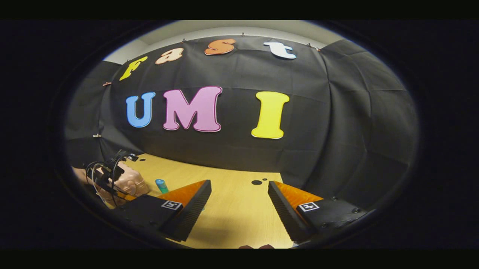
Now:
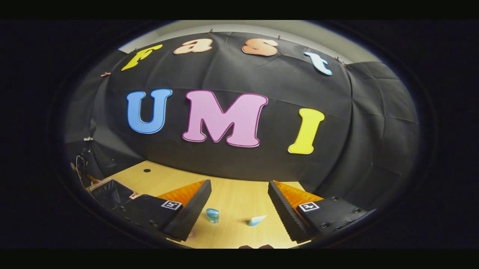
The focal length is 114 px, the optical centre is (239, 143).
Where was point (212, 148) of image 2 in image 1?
[185, 135]
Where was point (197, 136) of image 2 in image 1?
[172, 125]
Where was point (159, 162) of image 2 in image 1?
[154, 153]
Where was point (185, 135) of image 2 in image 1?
[164, 125]
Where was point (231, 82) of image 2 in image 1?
[194, 79]
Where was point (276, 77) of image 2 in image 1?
[232, 68]
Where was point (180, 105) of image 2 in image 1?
[161, 103]
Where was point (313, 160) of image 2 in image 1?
[291, 147]
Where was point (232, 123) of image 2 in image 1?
[196, 112]
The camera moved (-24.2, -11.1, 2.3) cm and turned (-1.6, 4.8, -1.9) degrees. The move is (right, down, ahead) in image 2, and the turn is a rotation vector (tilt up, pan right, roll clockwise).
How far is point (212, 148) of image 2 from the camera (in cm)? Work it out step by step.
Same point in image 1: (185, 135)
Lens distortion: too large to triangulate
Estimated depth ≈ 55.4 cm
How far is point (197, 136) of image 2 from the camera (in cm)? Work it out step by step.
Same point in image 1: (172, 125)
Lens distortion: too large to triangulate
Estimated depth ≈ 52.5 cm
